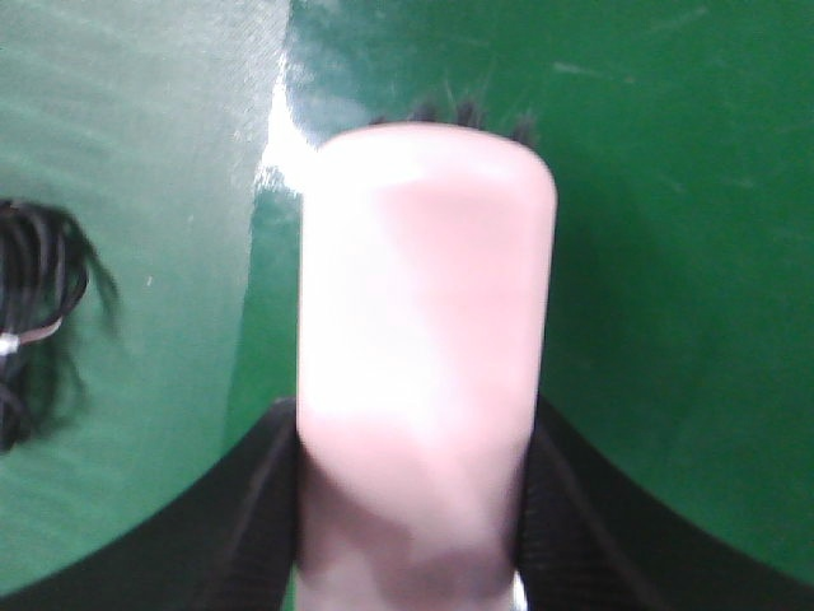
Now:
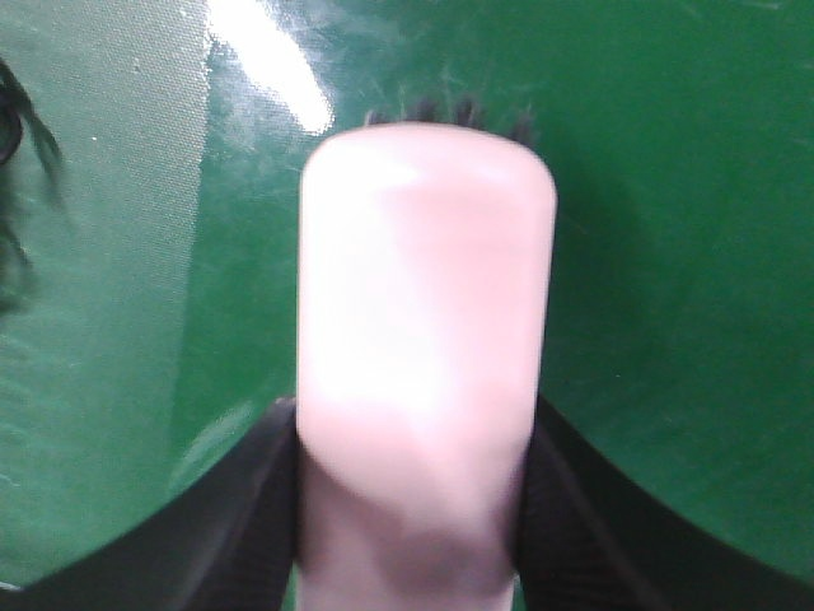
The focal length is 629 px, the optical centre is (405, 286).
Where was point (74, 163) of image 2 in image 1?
[129, 299]
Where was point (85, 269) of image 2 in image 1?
[134, 391]
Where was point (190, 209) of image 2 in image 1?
[231, 340]
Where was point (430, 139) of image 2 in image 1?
moved
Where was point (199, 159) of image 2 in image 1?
[241, 297]
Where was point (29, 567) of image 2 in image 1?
out of view
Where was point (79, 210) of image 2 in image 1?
[132, 340]
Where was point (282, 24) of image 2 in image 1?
hidden
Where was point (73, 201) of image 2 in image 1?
[126, 332]
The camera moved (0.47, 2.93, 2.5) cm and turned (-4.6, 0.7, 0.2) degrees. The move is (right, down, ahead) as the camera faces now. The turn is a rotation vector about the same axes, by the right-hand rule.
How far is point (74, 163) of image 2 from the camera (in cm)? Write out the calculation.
Same point in image 1: (129, 299)
Lens distortion: small
Without the rotation = (129, 299) rotated by (4.6, -0.7, -0.2) degrees = (119, 249)
Parallax in y = 249 − 163 = 86 px
Pixels from centre = 249 − 286 = -37 px
Depth = (focal length × move down − pixels from centre × move ahead) ÷ parallax = (629 × 2.93 − (-37) × 2.5) ÷ 86 = (1842.97 − (-92.5)) ÷ 86 = 1935.47 ÷ 86 = 22.5 cm
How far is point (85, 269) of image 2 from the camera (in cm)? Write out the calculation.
Same point in image 1: (134, 391)
Lens distortion: small
Without the rotation = (134, 391) rotated by (4.6, -0.7, -0.2) degrees = (128, 341)
Parallax in y = 341 − 269 = 72 px
Pixels from centre = 341 − 286 = 55 px
Depth = (focal length × move down − pixels from centre × move ahead) ÷ parallax = (629 × 2.93 − 55 × 2.5) ÷ 72 = (1842.97 − 137.5) ÷ 72 = 1705.47 ÷ 72 = 23.7 cm
